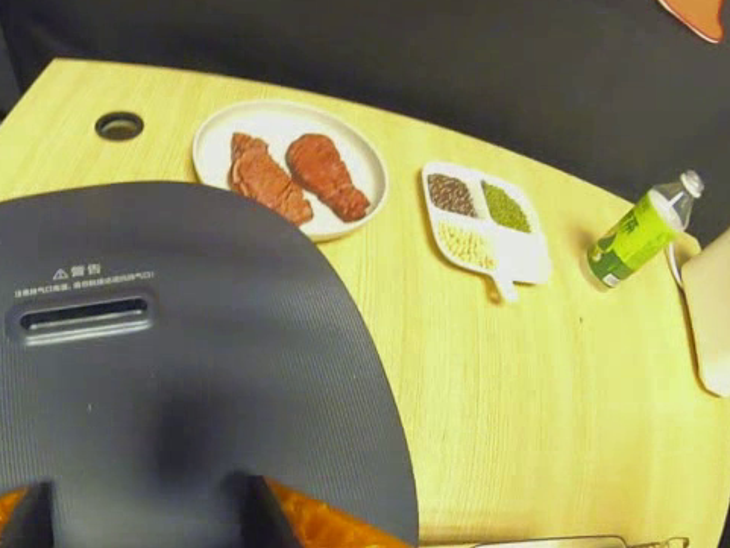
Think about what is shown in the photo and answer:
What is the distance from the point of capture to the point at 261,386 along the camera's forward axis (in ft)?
0.51

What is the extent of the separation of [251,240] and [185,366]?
0.219 feet

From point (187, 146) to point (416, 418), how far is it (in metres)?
0.39

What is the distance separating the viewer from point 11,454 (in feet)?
0.36

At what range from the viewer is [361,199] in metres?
0.49

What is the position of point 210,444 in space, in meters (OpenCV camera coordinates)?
(-0.045, 0.061, 0.138)

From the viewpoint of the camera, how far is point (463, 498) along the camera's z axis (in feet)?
1.16

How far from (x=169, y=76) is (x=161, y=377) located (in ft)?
1.88

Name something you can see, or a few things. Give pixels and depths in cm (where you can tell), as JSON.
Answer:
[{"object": "white plate", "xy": [289, 167], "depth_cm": 50.9}, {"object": "divided dish", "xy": [484, 220], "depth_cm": 54.9}, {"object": "small bottle", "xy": [641, 229]}, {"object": "wooden table", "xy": [530, 415], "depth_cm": 43.2}, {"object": "rice cooker", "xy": [123, 415], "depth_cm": 13.1}]

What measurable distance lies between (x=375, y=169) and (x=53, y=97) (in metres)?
0.41

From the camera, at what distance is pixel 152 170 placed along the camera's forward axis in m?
0.46

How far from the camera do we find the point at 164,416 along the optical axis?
137mm

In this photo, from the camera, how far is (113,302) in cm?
14.8

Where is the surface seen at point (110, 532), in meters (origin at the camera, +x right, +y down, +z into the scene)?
(-0.066, 0.088, 0.109)

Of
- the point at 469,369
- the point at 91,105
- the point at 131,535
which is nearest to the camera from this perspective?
the point at 131,535

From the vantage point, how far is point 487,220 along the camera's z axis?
0.55 metres

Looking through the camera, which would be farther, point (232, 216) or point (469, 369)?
point (469, 369)

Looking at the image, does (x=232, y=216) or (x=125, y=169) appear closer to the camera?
(x=232, y=216)
